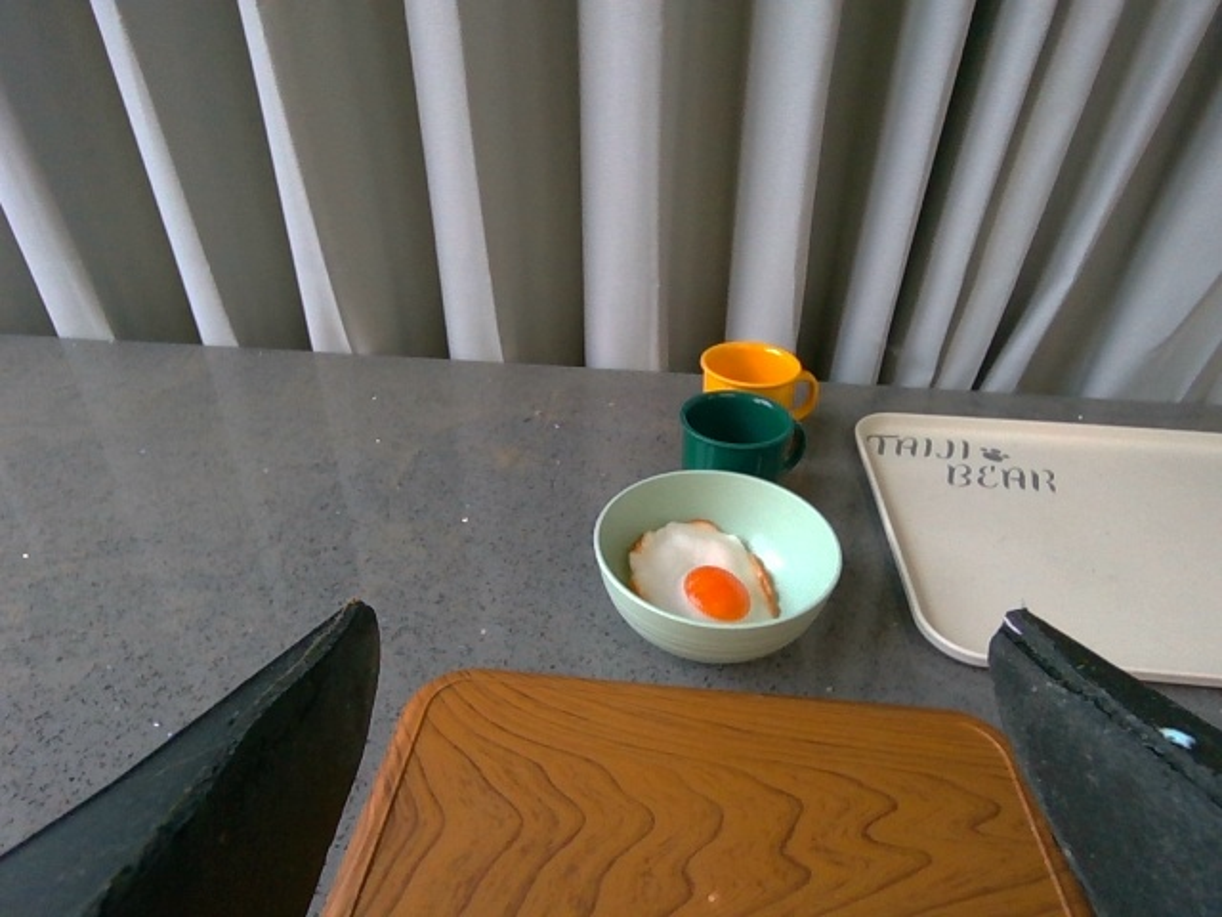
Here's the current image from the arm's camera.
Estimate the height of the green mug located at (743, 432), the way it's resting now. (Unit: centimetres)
It's 6.5 cm tall.

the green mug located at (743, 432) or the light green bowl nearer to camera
The light green bowl.

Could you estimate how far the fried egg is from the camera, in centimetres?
42.9 cm from the camera.

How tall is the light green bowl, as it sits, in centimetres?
I'd say 5.1 cm.

